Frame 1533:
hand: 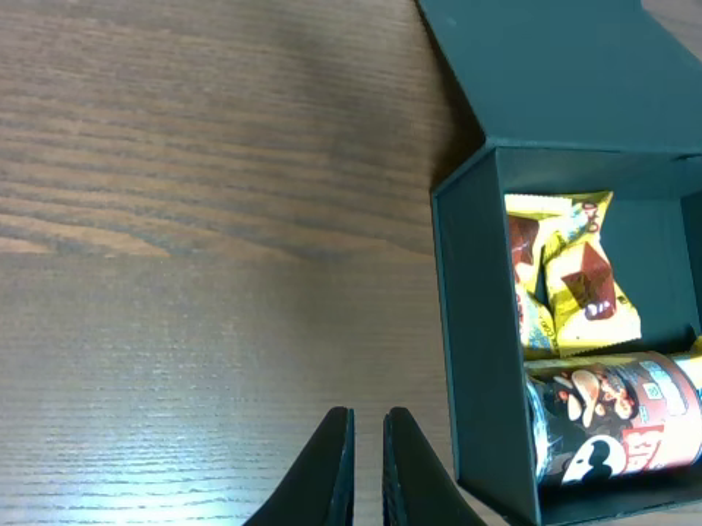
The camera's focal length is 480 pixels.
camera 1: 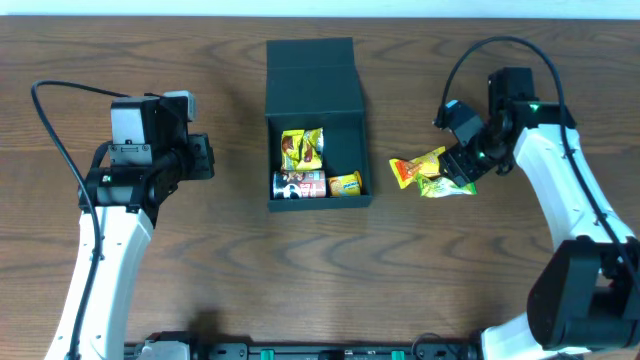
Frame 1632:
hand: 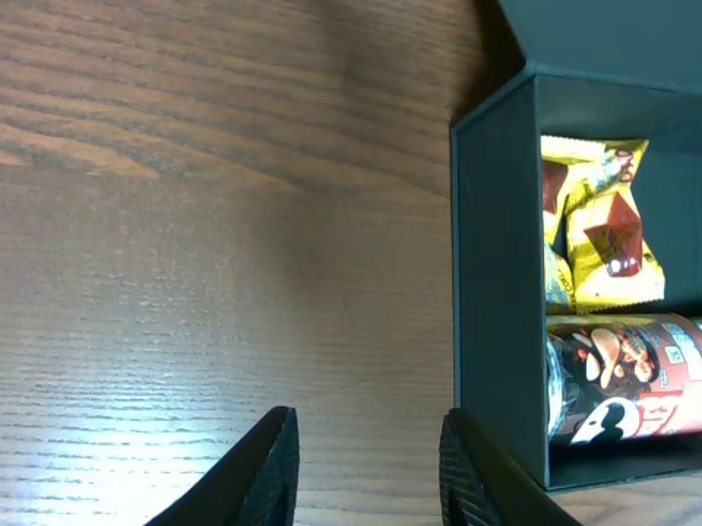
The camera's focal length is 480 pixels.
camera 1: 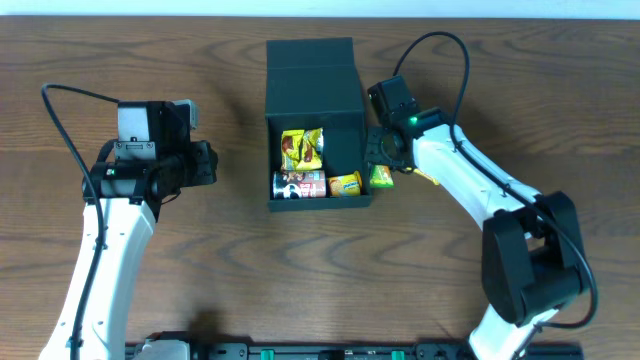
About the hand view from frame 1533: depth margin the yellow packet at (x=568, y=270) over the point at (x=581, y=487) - 0.04 m
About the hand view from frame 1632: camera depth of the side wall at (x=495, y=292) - 0.23 m
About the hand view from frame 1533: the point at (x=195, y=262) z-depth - 0.27 m
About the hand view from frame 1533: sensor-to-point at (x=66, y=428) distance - 0.25 m
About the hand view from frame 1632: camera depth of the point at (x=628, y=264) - 0.25 m
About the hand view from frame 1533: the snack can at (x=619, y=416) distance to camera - 0.23 m
